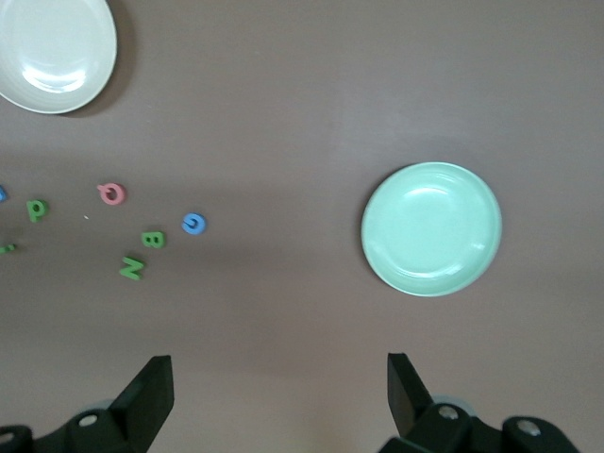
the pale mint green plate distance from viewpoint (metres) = 0.55
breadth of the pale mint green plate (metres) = 0.20
